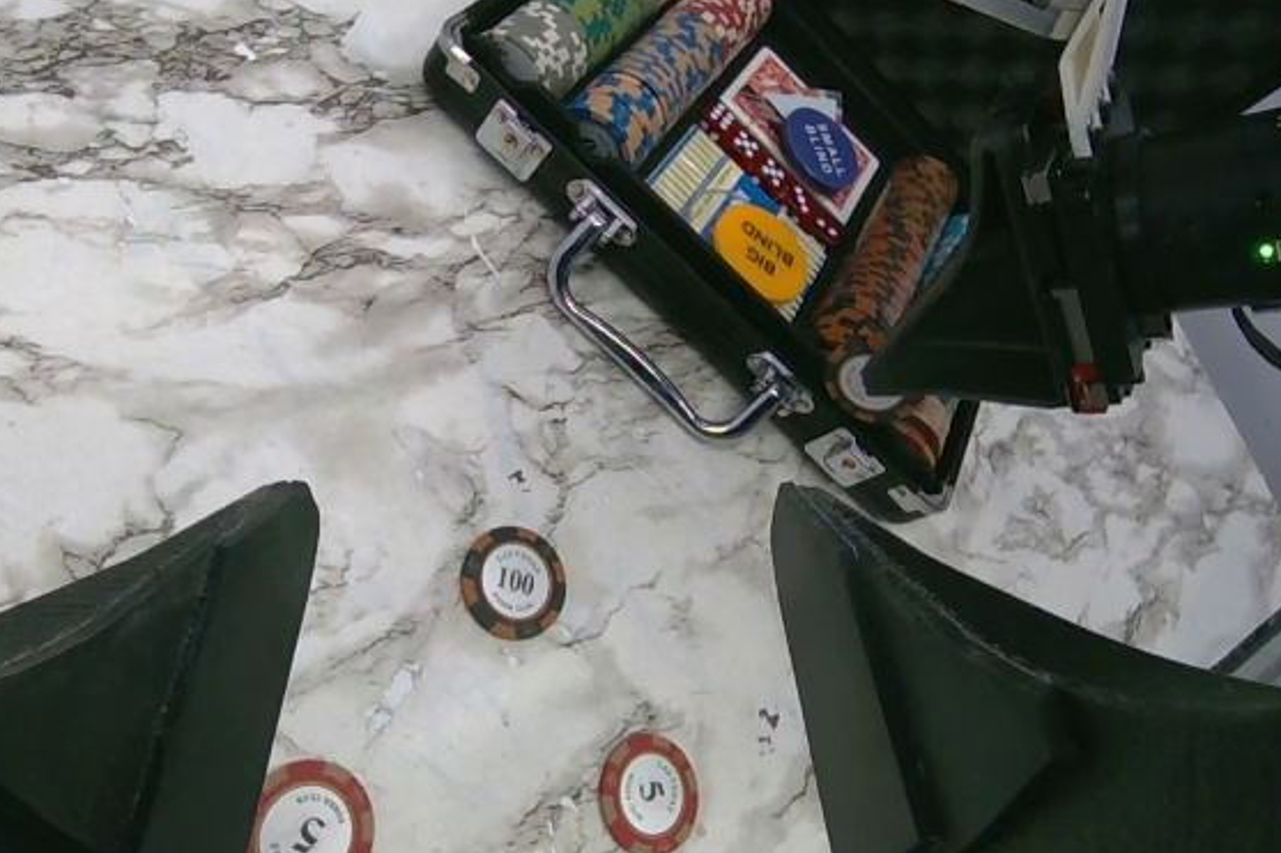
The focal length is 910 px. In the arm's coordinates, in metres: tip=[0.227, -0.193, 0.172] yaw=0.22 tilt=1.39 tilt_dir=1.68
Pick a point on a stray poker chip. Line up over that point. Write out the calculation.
Stray poker chip: pixel (649, 782)
Where the gripper would land: (301, 670)
Gap right in the image ≈ 0.124 m
Gap up in the image ≈ -0.027 m
Image right, in the arm's axes = (cos(yaw), sin(yaw)) = (cos(0.22), sin(0.22)) = (0.976, 0.218)
Image up, in the arm's axes = (-sin(yaw), cos(yaw)) = (-0.218, 0.976)
Move = gap right · image right + gap up · image up = 0.124 · (0.976, 0.218) + (-0.027) · (-0.218, 0.976) = (0.127, 0.001) m
Target = tip + move = (0.227, -0.193) + (0.127, 0.001) = (0.354, -0.192) m
Distance to move = √(0.127² + 0.001²) = 0.127 m
Lined up before moving (within 0.02 m)? 0.127 ≥ 0.02, so no
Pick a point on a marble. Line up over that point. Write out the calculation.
Marble: pixel (178, 254)
Where the gripper would land: (301, 670)
Gap right in the image ≈ -0.062 m
Gap up in the image ≈ 0.131 m
Image right, in the arm's axes = (cos(yaw), sin(yaw)) = (cos(0.22), sin(0.22)) = (0.976, 0.218)
Image up, in the arm's axes = (-sin(yaw), cos(yaw)) = (-0.218, 0.976)
Move = gap right · image right + gap up · image up = -0.062 · (0.976, 0.218) + 0.131 · (-0.218, 0.976) = (-0.089, 0.114) m
Target = tip + move = (0.227, -0.193) + (-0.089, 0.114) = (0.138, -0.079) m
Distance to move = √((-0.089)² + 0.114²) = 0.145 m
Lined up before moving (within 0.02 m)? 0.145 ≥ 0.02, so no
